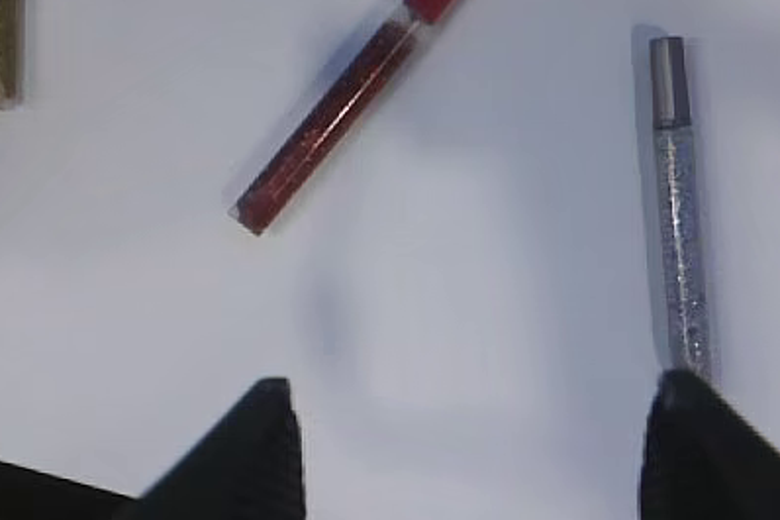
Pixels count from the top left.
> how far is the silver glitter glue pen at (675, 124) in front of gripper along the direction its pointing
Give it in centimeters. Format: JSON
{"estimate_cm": 22.1}
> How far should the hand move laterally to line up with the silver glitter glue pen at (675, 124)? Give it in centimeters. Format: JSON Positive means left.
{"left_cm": -7.8}
